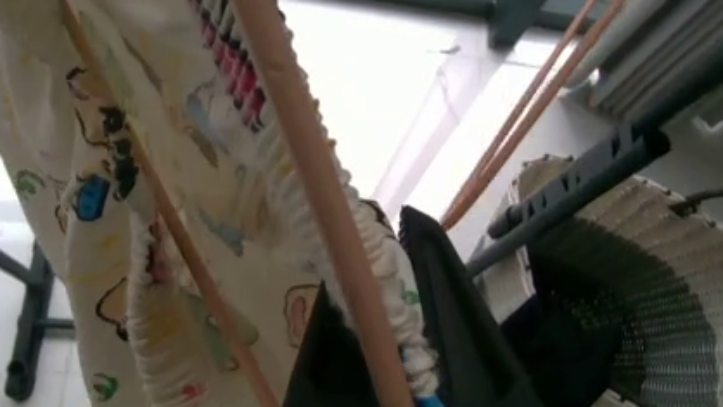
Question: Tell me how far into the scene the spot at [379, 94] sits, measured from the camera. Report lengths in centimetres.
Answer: About 131.3 cm.

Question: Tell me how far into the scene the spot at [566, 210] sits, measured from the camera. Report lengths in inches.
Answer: It's about 23.3 in away.

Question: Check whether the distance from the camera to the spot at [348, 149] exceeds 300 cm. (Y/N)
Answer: N

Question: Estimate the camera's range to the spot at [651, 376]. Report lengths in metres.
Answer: About 1.010 m from the camera.

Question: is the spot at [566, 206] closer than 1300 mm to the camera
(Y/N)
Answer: Y

